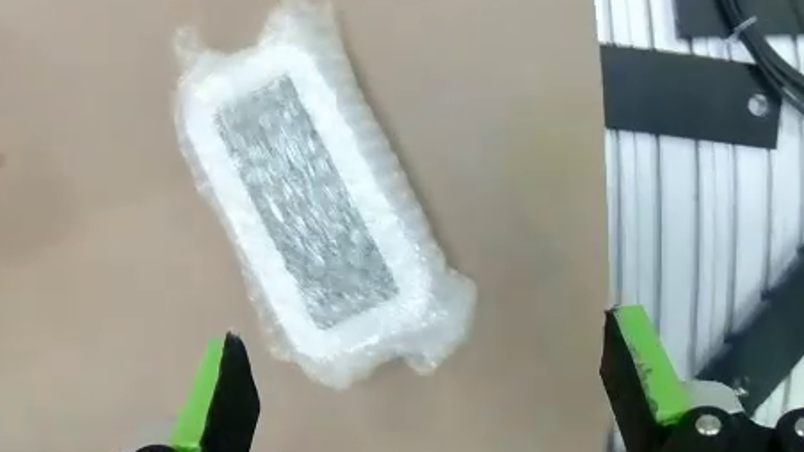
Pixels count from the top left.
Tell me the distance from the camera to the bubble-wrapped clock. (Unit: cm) About 27.0 cm
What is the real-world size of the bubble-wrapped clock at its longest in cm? About 15.2 cm
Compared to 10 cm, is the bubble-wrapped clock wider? No
